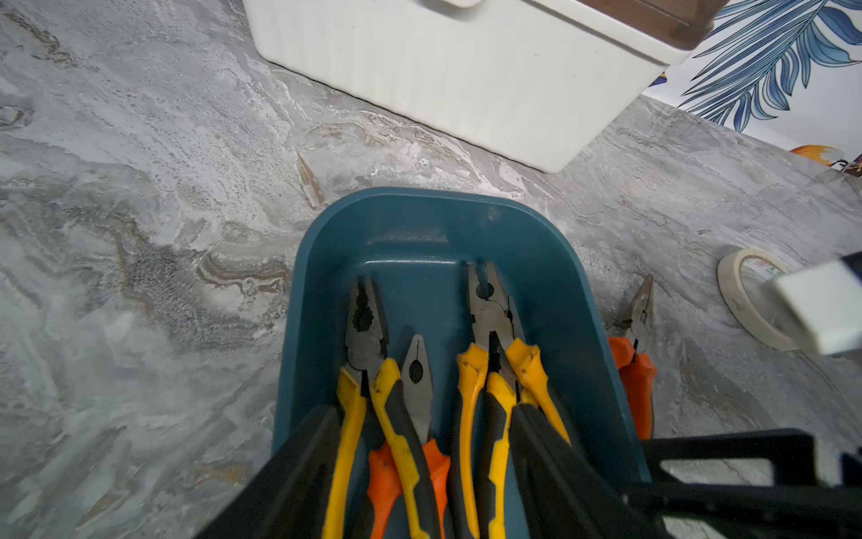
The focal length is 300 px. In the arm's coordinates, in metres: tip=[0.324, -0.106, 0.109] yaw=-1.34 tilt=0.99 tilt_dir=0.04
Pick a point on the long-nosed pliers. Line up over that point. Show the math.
Long-nosed pliers: pixel (635, 373)
Spot straight below the gripper: (389, 426)
Gap right in the image ≈ 0.156 m
Gap up in the image ≈ 0.027 m
Image right, in the arm's axes = (cos(yaw), sin(yaw)) = (cos(-1.34), sin(-1.34)) = (0.229, -0.973)
Image up, in the arm's axes = (-sin(yaw), cos(yaw)) = (0.973, 0.229)
Move = gap right × image right + gap up × image up = 0.156 × (0.229, -0.973) + 0.027 × (0.973, 0.229) = (0.062, -0.146) m
Target = tip + move = (0.324, -0.106) + (0.062, -0.146) = (0.386, -0.252) m
Distance to move = √(0.062² + (-0.146)²) = 0.159 m
Lined up before moving (within 0.02 m)? 0.159 ≥ 0.02, so no
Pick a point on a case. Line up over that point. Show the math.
Case: pixel (466, 70)
Spot straight below the gripper: (389, 426)
Gap right in the image ≈ 0.040 m
Gap up in the image ≈ 0.223 m
Image right, in the arm's axes = (cos(yaw), sin(yaw)) = (cos(-1.34), sin(-1.34)) = (0.229, -0.973)
Image up, in the arm's axes = (-sin(yaw), cos(yaw)) = (0.973, 0.229)
Move = gap right × image right + gap up × image up = 0.040 × (0.229, -0.973) + 0.223 × (0.973, 0.229) = (0.226, 0.012) m
Target = tip + move = (0.324, -0.106) + (0.226, 0.012) = (0.550, -0.094) m
Distance to move = √(0.226² + 0.012²) = 0.226 m
Lined up before moving (within 0.02 m)? 0.226 ≥ 0.02, so no
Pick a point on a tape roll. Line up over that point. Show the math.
Tape roll: pixel (741, 299)
Spot straight below the gripper: (389, 426)
Gap right in the image ≈ 0.333 m
Gap up in the image ≈ 0.097 m
Image right, in the arm's axes = (cos(yaw), sin(yaw)) = (cos(-1.34), sin(-1.34)) = (0.229, -0.973)
Image up, in the arm's axes = (-sin(yaw), cos(yaw)) = (0.973, 0.229)
Move = gap right × image right + gap up × image up = 0.333 × (0.229, -0.973) + 0.097 × (0.973, 0.229) = (0.171, -0.302) m
Target = tip + move = (0.324, -0.106) + (0.171, -0.302) = (0.495, -0.408) m
Distance to move = √(0.171² + (-0.302)²) = 0.347 m
Lined up before moving (within 0.02 m)? 0.347 ≥ 0.02, so no
